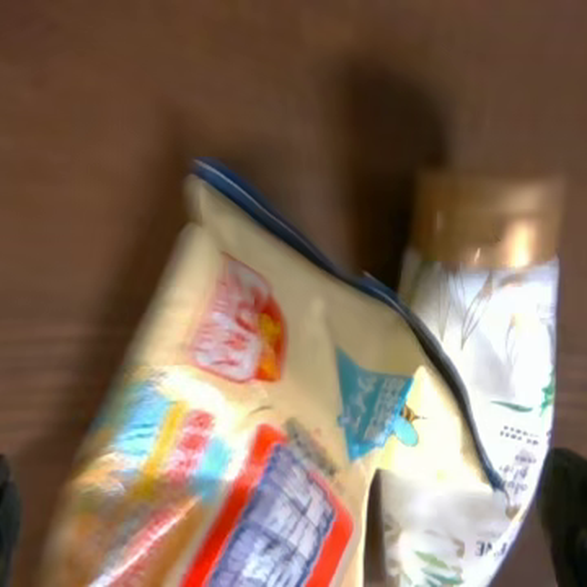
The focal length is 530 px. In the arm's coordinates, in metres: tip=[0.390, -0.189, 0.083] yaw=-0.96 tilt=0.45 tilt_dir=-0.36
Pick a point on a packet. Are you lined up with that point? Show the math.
Packet: pixel (282, 353)
Where the gripper would land: (199, 372)
Error right in the image ~ 0.024 m
Error up in the image ~ 0.004 m
Image right, in the arm's axes = (cos(yaw), sin(yaw)) = (cos(-0.96), sin(-0.96)) = (0.574, -0.819)
Image up, in the arm's axes = (-sin(yaw), cos(yaw)) = (0.819, 0.574)
Move = error right * image right + error up * image up = 0.024 * (0.574, -0.819) + 0.004 * (0.819, 0.574) = (0.017, -0.017) m
Goal = tip + move = (0.390, -0.189) + (0.017, -0.017) = (0.407, -0.206) m
Distance to move = sqrt(0.017**2 + (-0.017)**2) = 0.024 m
Lined up (within 0.02 m)? 0.024 >= 0.02, so no
